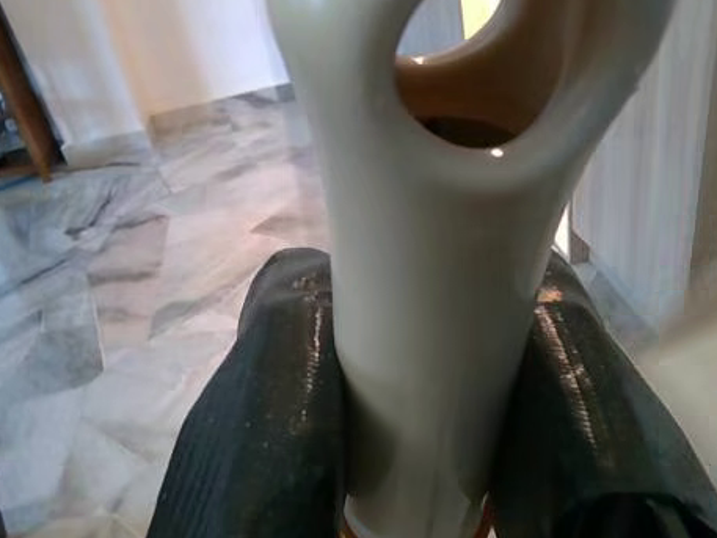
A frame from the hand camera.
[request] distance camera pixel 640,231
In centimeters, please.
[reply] 102.1cm.
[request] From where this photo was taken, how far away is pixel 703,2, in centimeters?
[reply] 75.2cm.
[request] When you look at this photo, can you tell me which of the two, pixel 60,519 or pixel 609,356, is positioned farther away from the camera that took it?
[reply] Pixel 60,519.
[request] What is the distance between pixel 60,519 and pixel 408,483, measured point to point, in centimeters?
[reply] 113.7cm.
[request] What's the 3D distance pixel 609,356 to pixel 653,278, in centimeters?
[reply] 105.2cm.
